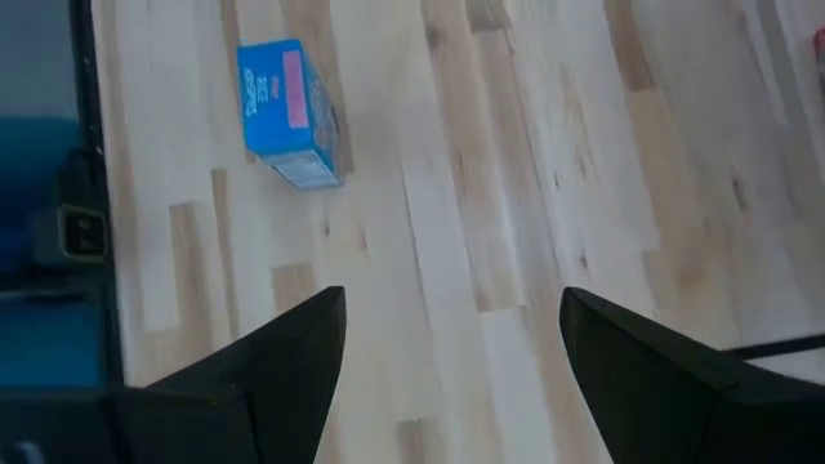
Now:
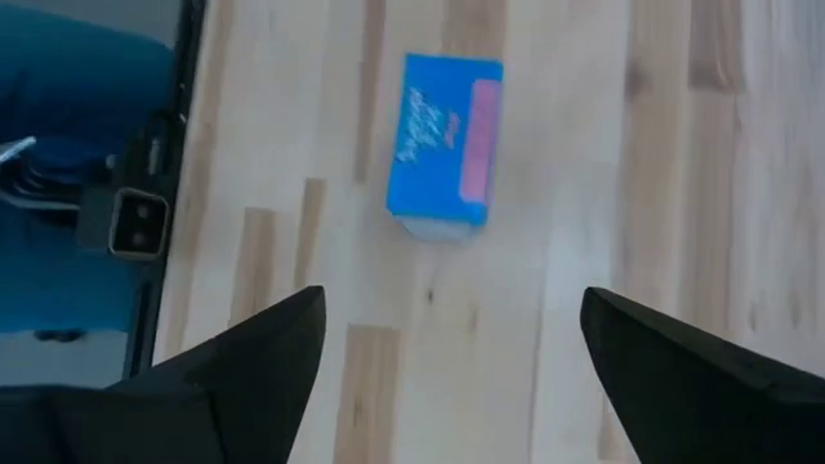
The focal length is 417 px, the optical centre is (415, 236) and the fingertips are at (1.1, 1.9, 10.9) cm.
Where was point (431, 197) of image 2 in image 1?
[275, 133]
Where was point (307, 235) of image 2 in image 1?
[222, 213]
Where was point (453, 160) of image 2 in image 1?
[281, 106]
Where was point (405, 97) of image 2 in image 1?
[241, 75]
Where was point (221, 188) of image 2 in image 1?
[145, 200]
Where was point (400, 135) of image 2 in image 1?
[244, 100]
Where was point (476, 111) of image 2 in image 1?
[288, 71]
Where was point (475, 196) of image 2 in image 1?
[302, 124]
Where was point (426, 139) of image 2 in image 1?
[262, 98]
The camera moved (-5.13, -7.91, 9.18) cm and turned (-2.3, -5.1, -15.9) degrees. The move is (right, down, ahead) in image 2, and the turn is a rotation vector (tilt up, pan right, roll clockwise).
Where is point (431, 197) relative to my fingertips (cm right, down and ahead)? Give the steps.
In image 1: (275, 133)
Lens distortion: small
With the camera's turn undone = (275, 133) rotated by (2.3, 5.1, 15.9) degrees = (348, 89)
Shift in y = 89 - 197 = -108 px
Pixels from centre = 89 - 236 = -147 px
Depth = (focal length * move down - pixels from centre * move ahead) / shift = (417 * (-7.91) - (-147) * 9.18) / (-108) = (-3298.47 - (-1349.46)) / (-108) = -1949.01 / (-108) = 18.0 cm
Right of the camera = (x - centre x) * depth / focal length = (431 - 415) * 18.0 / 417 = 0.7 cm
Down from the camera = (y - centre y) * depth / focal length = (197 - 236) * 18.0 / 417 = -1.7 cm
From the fingertips = (right, down, depth) - fingertips = (0.7, -1.7, 18.0) - (1.1, 1.9, 10.9) = (-0.4, -3.6, 7.1) cm
Would closing now pinch that exact spot? no
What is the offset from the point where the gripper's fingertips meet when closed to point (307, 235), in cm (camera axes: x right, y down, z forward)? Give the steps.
In image 1: (222, 213)
Lens distortion: small
With the camera's turn undone = (222, 213) rotated by (2.3, 5.1, 15.9) degrees = (279, 152)
Shift in y = 152 - 235 = -83 px
Pixels from centre = 152 - 236 = -84 px
Depth = (focal length * move down - pixels from centre * move ahead) / shift = (417 * (-7.91) - (-84) * 9.18) / (-83) = (-3298.47 - (-771.12)) / (-83) = -2527.35 / (-83) = 30.4 cm
Right of the camera = (x - centre x) * depth / focal length = (307 - 415) * 30.4 / 417 = -7.9 cm
Down from the camera = (y - centre y) * depth / focal length = (235 - 236) * 30.4 / 417 = -0.1 cm
From the fingertips = (right, down, depth) - fingertips = (-7.9, -0.1, 30.4) - (1.1, 1.9, 10.9) = (-9.0, -2.0, 19.5) cm
Would closing now pinch that exact spot? no
